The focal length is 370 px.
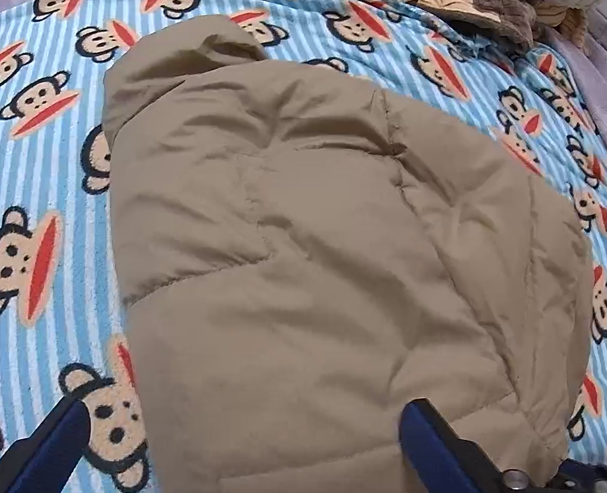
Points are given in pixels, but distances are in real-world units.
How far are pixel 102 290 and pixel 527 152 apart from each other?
41.1cm

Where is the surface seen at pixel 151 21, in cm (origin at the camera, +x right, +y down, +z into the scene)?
(-15.8, -26.6, 33.9)

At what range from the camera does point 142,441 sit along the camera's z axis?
171 mm

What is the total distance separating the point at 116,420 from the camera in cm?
17.3

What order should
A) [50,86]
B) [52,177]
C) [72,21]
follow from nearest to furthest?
[52,177], [50,86], [72,21]

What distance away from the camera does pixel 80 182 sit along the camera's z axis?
0.762 ft

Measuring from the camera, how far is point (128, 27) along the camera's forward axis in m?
0.329

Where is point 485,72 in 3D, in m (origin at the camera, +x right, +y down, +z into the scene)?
(0.249, -0.235, 0.412)

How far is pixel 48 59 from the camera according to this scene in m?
0.283

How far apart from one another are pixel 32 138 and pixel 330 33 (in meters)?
0.326

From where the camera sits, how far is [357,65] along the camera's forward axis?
0.359 metres

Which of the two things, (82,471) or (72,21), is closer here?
(82,471)

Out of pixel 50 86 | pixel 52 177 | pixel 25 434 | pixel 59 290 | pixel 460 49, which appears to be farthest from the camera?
pixel 460 49

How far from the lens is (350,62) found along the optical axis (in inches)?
14.19

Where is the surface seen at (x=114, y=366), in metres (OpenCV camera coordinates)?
(-0.110, 0.069, 0.186)

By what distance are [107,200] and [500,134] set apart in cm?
36.7

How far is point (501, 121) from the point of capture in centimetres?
34.3

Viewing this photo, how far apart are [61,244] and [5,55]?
0.287 meters

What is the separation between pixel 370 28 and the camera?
375mm

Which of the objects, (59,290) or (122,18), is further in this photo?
(122,18)

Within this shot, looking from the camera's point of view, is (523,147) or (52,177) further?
(523,147)

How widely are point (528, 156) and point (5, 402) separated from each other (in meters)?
0.496

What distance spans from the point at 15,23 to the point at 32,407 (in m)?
0.451
